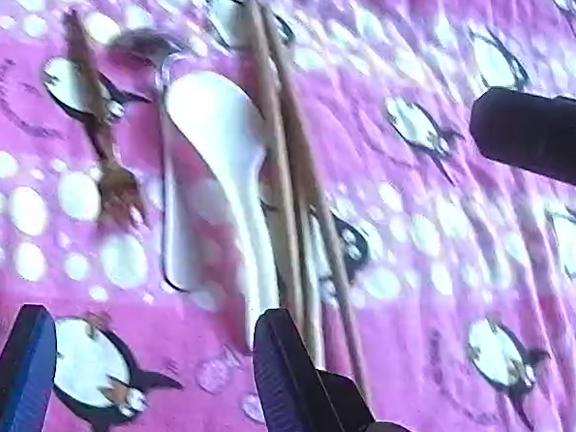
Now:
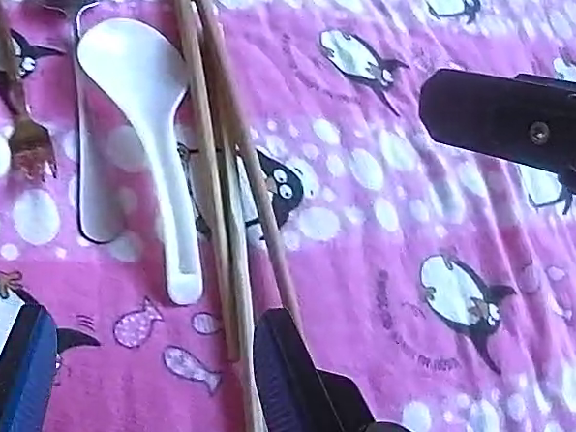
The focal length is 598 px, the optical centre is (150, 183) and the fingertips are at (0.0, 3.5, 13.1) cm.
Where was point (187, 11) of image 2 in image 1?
[266, 68]
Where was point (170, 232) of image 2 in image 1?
[250, 284]
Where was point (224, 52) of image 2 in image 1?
[300, 112]
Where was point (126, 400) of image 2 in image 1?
out of view
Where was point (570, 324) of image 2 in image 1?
out of view
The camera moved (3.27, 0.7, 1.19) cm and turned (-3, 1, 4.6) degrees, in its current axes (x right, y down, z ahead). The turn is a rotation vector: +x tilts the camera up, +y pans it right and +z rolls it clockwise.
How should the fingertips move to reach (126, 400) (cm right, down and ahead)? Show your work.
Match in image 1: out of view, so can't triangulate
Depth ≈ 20.2 cm
Right of the camera ≈ -0.9 cm
Down from the camera ≈ 7.7 cm
From the fingertips = (right, down, depth) − fingertips = (-0.9, 7.7, 20.2) − (0.0, 3.5, 13.1) = (-0.9, 4.2, 7.1) cm
Between the fingers? no
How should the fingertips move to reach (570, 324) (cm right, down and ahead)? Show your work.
Match in image 1: out of view, so can't triangulate
Depth ≈ 23.7 cm
Right of the camera ≈ 20.8 cm
Down from the camera ≈ 7.0 cm
From the fingertips = (right, down, depth) − fingertips = (20.8, 7.0, 23.7) − (0.0, 3.5, 13.1) = (20.8, 3.5, 10.6) cm
Between the fingers? no
